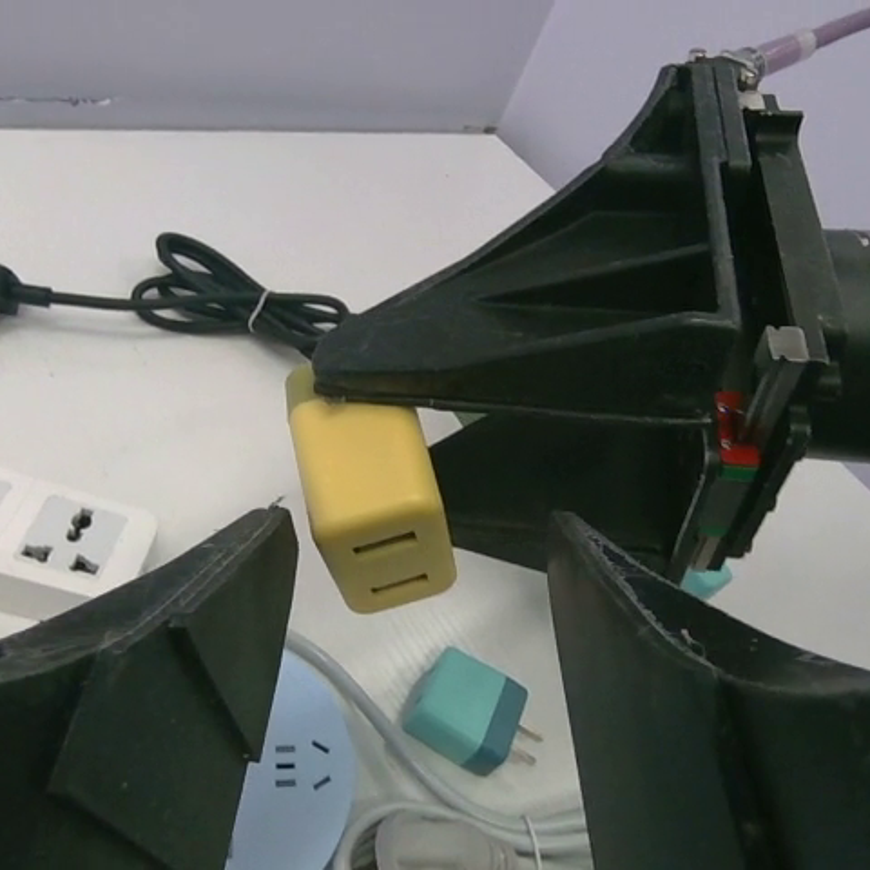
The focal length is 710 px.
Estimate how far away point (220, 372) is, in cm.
42.7
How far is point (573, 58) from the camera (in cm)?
76.6
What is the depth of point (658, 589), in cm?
9.7
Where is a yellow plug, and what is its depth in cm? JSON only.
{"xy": [361, 454], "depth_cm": 13.5}
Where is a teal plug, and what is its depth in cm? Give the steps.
Position in the image: (464, 707)
Edge pixels: (419, 682), (514, 739)
Span in the image = sqrt((514 - 419)^2 + (739 - 682)^2) = 111 px
Physical span ≈ 4.9 cm
Distance = focal length * physical span / span in the image = 710 * 4.9 / 111 = 31.3 cm
